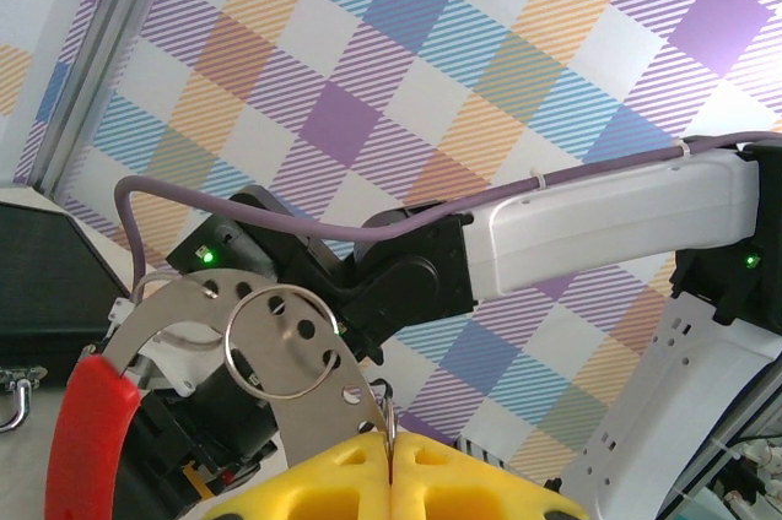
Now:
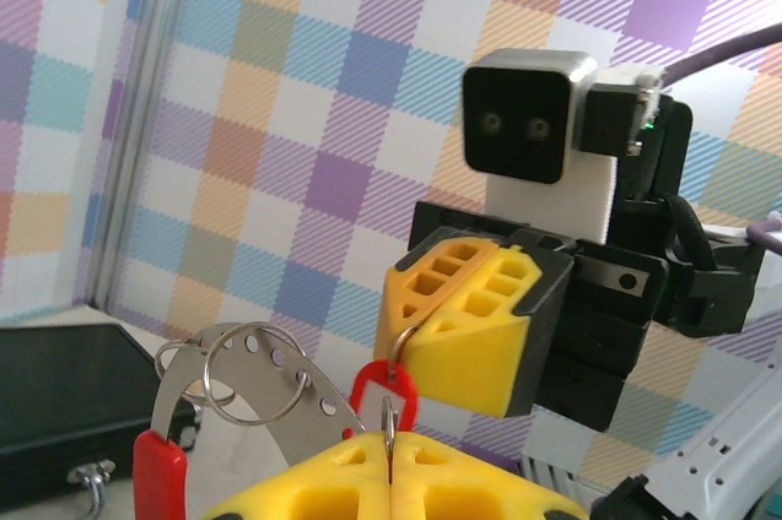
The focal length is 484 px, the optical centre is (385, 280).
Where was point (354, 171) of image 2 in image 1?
[360, 112]
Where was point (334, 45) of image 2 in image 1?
out of view
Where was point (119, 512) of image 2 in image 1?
[44, 426]
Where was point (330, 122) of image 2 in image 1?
[348, 52]
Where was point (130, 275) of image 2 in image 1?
[88, 165]
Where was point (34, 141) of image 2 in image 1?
out of view
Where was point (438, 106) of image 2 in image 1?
[466, 66]
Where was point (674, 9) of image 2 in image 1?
[724, 30]
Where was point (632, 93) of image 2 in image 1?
moved
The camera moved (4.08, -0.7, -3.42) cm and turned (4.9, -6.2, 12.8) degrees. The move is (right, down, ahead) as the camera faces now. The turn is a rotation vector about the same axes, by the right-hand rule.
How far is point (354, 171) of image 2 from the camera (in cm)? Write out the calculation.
Match in image 1: (360, 112)
Lens distortion: small
Without the rotation = (360, 112) rotated by (-4.9, 6.2, -12.8) degrees = (381, 161)
Parallax in x = 381 − 354 = 27 px
Pixels from centre = 381 − 385 = -4 px
Depth = (focal length × move right − pixels from centre × move ahead) ÷ parallax = (484 × 4.08 − (-4) × (-3.42)) ÷ 27 = (1974.72 − 13.68) ÷ 27 = 1961.04 ÷ 27 = 72.6 cm
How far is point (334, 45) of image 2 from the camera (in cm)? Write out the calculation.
Match in image 1: out of view, so can't triangulate
Depth ≈ 69.9 cm
